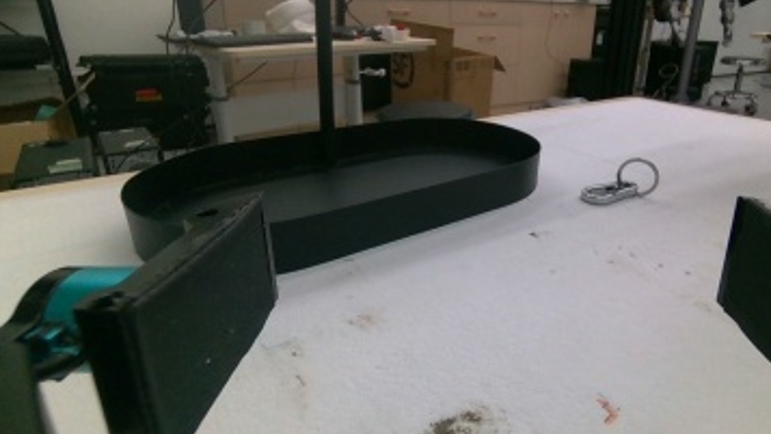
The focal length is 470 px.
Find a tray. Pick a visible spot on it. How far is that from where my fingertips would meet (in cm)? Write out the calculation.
Where the fingertips would meet: at (489, 218), depth ≈ 11.4 cm
Tray: at (348, 217), depth ≈ 25.8 cm
Forward = object depth - fingertip depth = 25.8 - 11.4 = 14.4 cm
Right of the fingertips ≈ -6.5 cm
Down from the fingertips ≈ 0.9 cm
Distance = √(forward² + right² + down²) = √(14.4² + (-6.5)² + 0.9²) = 15.8 cm
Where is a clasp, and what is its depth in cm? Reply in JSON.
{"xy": [620, 186], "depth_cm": 36.9}
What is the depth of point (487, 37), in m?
3.032
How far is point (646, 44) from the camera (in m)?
3.615
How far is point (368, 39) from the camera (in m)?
1.714
